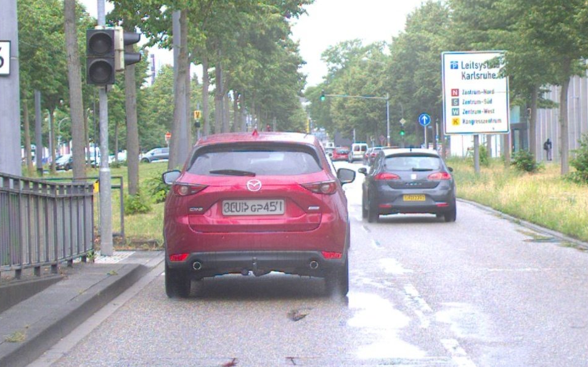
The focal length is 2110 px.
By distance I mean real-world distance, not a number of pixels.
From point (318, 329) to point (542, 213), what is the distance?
2480cm

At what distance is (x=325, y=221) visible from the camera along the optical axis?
65.3ft

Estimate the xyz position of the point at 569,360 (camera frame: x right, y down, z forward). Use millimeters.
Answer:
(1922, 1228, 14728)

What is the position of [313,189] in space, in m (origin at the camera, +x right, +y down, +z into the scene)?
(0.19, 0.06, 19.90)

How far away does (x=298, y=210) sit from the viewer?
19.8m

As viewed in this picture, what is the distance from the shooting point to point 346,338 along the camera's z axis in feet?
54.0

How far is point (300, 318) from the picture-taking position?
18391mm

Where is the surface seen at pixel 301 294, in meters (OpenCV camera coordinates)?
(0.07, 1.10, 20.95)

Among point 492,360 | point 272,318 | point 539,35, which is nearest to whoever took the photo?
point 492,360

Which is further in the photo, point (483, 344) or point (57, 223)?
point (57, 223)

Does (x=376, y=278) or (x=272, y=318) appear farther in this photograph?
(x=376, y=278)

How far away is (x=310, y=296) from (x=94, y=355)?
5.68 meters

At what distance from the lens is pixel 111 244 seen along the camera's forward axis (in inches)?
1035

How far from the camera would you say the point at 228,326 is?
704 inches

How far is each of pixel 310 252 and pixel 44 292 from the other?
263cm

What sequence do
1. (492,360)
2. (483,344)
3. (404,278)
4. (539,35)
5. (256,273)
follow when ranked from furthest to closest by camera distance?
1. (539,35)
2. (404,278)
3. (256,273)
4. (483,344)
5. (492,360)

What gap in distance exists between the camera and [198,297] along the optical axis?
66.9 ft

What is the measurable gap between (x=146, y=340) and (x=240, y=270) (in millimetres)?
3445

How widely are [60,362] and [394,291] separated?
744cm

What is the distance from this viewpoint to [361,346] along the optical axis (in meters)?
16.0

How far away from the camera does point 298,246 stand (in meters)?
19.8

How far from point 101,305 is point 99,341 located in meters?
1.94

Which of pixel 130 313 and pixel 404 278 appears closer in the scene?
pixel 130 313
